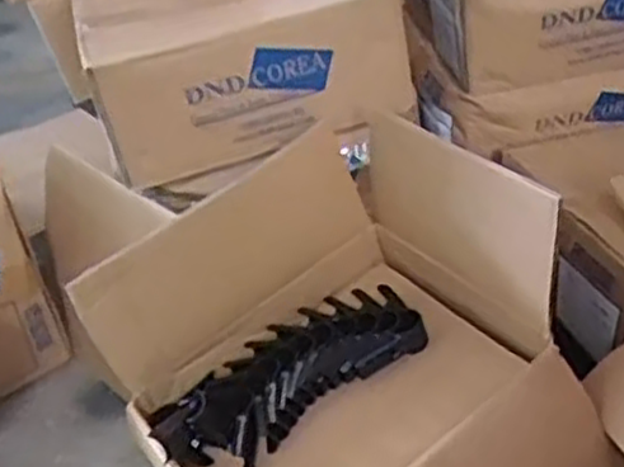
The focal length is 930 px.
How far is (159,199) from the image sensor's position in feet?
3.384

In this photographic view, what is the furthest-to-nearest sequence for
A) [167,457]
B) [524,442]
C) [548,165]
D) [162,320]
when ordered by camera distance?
[548,165], [162,320], [167,457], [524,442]

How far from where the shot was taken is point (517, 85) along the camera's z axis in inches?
40.76

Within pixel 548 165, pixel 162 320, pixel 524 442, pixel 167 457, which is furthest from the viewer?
pixel 548 165

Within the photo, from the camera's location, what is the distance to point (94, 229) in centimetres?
108.0

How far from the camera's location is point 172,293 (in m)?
0.932

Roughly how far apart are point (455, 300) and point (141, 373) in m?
0.323

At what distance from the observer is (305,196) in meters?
0.980

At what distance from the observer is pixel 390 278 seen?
101.1 centimetres

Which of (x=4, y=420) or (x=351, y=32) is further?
(x=4, y=420)

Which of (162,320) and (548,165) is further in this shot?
(548,165)

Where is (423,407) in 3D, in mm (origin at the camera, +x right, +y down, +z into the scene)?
(105, 163, 858)

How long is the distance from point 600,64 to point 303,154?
0.366 metres

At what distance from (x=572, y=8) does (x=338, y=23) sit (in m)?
0.271

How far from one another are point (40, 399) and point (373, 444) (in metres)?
0.481

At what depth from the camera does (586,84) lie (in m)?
1.049

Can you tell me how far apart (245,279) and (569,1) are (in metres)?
0.464

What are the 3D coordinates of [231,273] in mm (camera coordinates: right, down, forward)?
(-82, 41, 966)

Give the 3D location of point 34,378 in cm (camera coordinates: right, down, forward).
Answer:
(-33.8, 17.9, 116.3)

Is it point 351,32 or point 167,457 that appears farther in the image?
point 351,32

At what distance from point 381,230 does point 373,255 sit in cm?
3.1

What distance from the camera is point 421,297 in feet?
3.194

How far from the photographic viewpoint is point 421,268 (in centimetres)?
98.6
